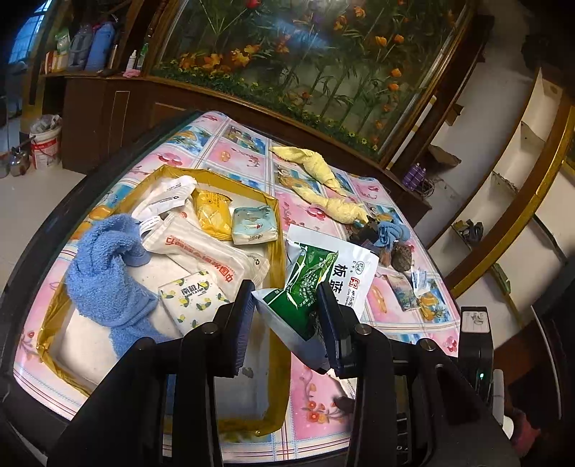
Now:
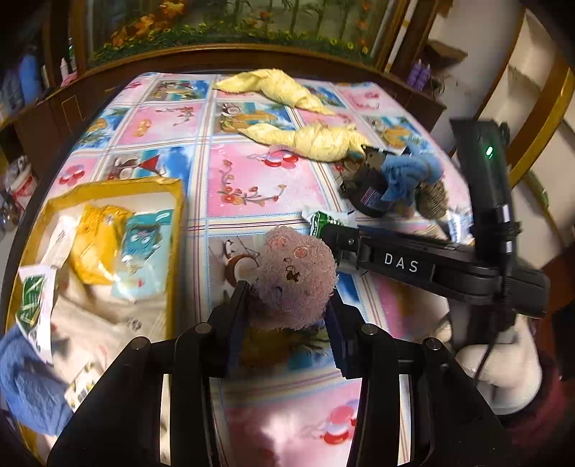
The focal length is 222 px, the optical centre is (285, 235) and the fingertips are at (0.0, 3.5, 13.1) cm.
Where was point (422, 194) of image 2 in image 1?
[396, 254]
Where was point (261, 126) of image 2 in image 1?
[306, 189]
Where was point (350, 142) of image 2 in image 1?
[359, 213]
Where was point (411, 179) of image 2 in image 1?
[392, 235]
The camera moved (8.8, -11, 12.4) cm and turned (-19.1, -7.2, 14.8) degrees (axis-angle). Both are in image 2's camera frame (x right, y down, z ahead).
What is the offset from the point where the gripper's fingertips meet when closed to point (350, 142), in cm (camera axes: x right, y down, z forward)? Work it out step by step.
In image 1: (359, 213)
Lens distortion: too large to triangulate
Depth by eye: about 25.5 cm
Right of the camera: about 8.3 cm
Down from the camera: about -11.8 cm
Offset = (right, down, depth) - fingertips = (8.3, -11.8, 25.5) - (0.0, 3.5, 13.1) = (8.3, -15.3, 12.4) cm
If I closed now, would that point be between the fingertips? no
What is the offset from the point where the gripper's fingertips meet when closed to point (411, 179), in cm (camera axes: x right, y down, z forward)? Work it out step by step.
In image 1: (392, 235)
Lens distortion: large, but it mostly cancels out here
Without the rotation = (392, 235) rotated by (19.1, 7.2, -14.8) degrees = (425, 119)
Disparity in y = 119 - 179 = -60 px
Pixels from centre = 119 - 235 = -116 px
Depth = (focal length * move down - pixels from centre * move ahead) / disparity = (222 * (-11) - (-116) * 12.4) / (-60) = (-2442 - (-1438.4)) / (-60) = -1003.6 / (-60) = 16.7 cm
Right of the camera: about 11.0 cm
Down from the camera: about -4.9 cm
Offset = (right, down, depth) - fingertips = (11.0, -4.9, 16.7) - (0.0, 3.5, 13.1) = (11.0, -8.4, 3.6) cm
If I closed now, would that point be between the fingertips? no
